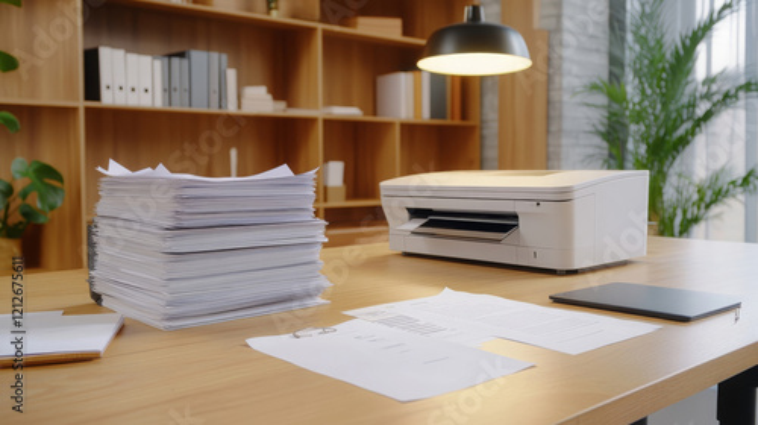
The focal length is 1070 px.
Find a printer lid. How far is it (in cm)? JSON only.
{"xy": [505, 182], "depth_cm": 167.7}
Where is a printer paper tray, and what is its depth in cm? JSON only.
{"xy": [466, 228], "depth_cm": 170.9}
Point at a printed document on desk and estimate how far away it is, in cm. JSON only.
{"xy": [505, 322], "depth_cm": 122.4}
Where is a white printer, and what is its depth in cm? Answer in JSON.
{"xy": [520, 216], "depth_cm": 163.3}
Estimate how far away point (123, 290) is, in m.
1.281
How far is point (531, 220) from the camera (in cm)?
161.3
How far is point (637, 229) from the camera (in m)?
1.689
